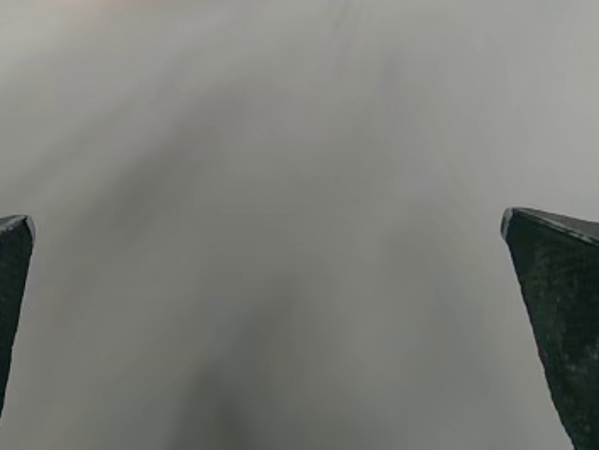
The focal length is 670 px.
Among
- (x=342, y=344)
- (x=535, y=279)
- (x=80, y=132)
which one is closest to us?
(x=535, y=279)

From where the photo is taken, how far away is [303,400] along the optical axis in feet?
0.436

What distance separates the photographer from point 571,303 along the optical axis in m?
0.091

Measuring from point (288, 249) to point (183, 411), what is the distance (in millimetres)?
43

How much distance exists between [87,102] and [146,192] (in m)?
0.045

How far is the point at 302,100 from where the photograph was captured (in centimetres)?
18.9

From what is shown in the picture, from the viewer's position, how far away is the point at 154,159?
176 mm

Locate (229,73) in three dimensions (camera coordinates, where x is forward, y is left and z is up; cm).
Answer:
(19.8, 2.1, 4.5)

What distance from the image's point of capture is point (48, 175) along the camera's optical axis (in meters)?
0.174

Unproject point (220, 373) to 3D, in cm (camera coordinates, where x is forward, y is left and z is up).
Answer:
(13.7, 1.6, -3.0)

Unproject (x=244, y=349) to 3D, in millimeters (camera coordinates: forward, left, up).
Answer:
(140, 12, -25)

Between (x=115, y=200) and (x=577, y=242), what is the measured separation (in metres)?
0.113

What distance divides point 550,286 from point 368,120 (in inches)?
3.71

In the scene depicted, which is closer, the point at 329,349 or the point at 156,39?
the point at 329,349

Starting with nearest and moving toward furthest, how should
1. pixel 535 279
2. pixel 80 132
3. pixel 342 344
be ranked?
1. pixel 535 279
2. pixel 342 344
3. pixel 80 132

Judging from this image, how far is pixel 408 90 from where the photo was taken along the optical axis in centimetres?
18.8

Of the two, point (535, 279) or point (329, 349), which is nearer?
point (535, 279)

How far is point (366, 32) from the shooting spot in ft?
0.676

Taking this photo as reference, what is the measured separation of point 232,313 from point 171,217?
1.25 inches

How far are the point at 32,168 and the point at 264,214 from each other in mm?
67

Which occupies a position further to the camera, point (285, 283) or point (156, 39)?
point (156, 39)

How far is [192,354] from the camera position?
139mm

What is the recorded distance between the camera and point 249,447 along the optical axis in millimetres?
129
